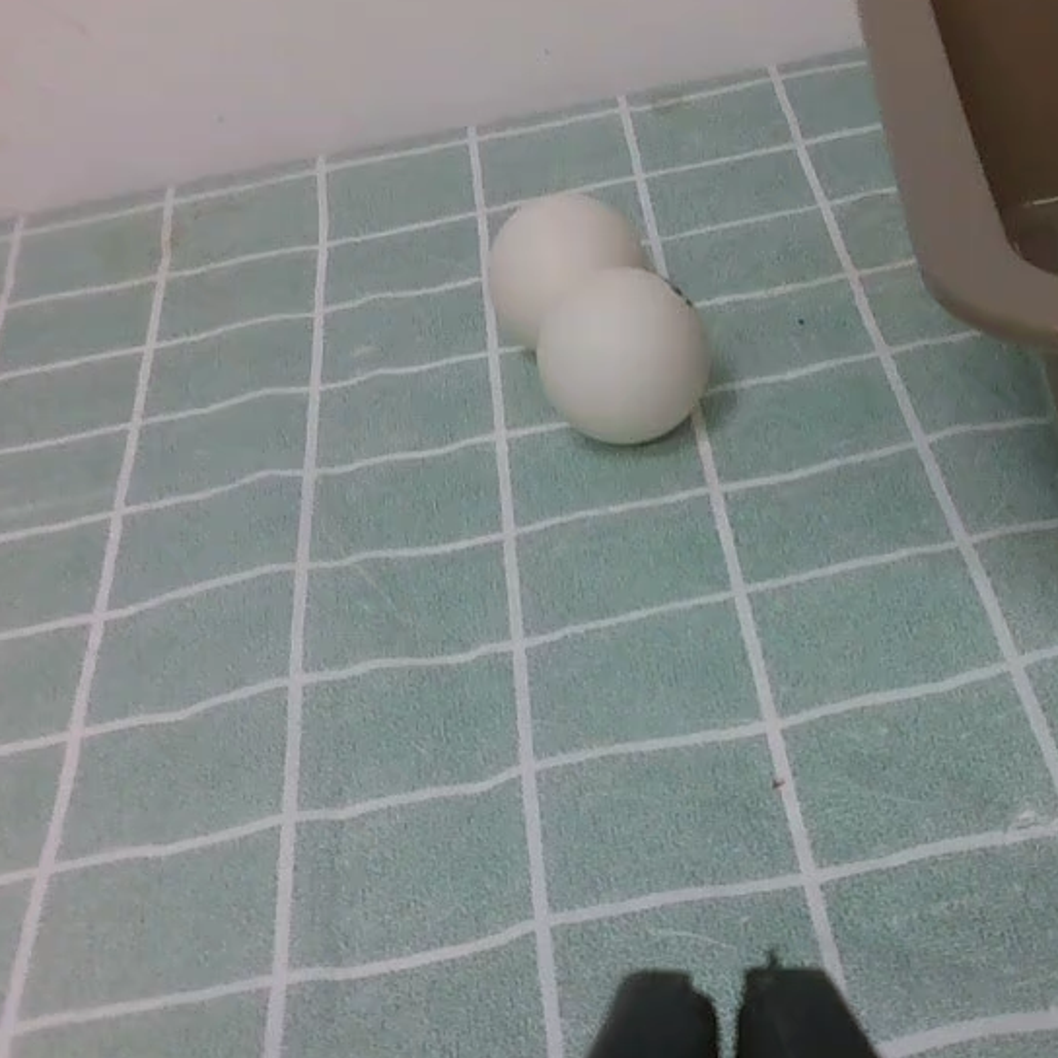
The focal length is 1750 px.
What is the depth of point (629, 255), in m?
0.43
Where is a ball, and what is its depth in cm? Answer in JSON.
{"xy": [621, 341], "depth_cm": 38.9}
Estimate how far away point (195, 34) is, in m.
0.53
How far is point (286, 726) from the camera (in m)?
0.35
